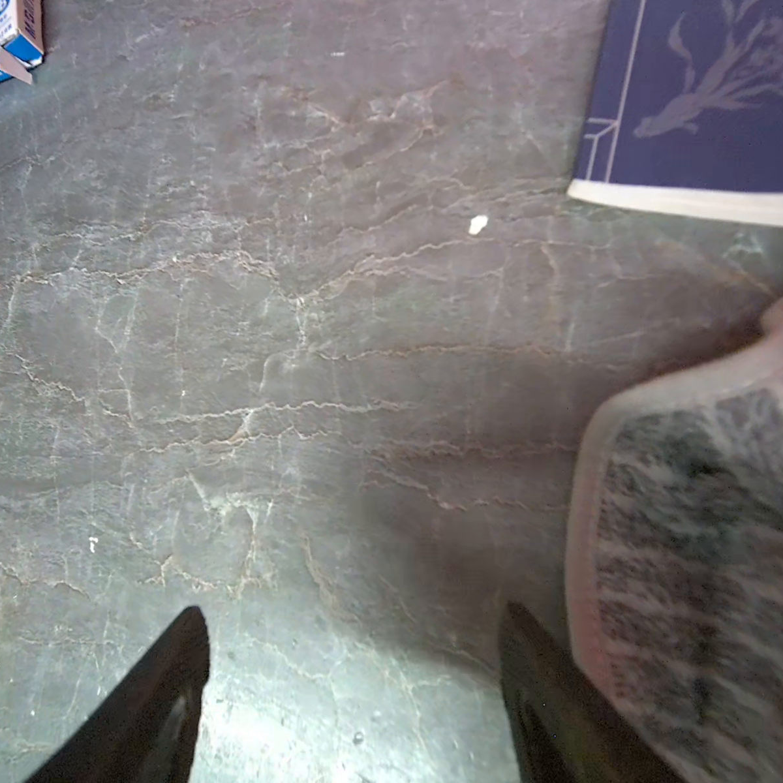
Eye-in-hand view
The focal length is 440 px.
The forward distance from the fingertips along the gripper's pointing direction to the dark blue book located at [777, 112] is 8.4 cm.
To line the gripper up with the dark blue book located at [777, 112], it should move 12.2 cm right and 9.7 cm up.
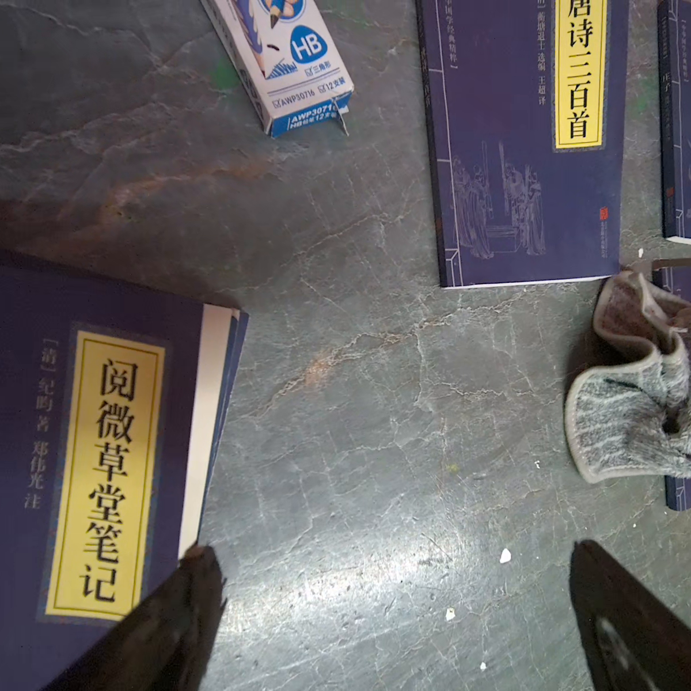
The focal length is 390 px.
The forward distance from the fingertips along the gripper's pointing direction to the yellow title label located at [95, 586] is 2.3 cm.
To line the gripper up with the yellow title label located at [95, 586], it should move 10.6 cm left and 4.5 cm down.
